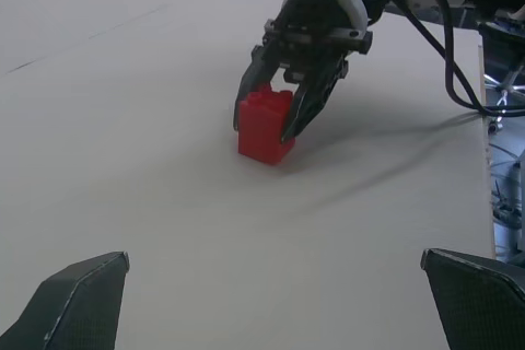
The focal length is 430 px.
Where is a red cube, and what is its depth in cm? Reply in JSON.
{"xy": [266, 125], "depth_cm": 27.4}
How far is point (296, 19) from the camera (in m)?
0.27
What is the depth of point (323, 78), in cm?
27.3
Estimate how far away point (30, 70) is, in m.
0.36
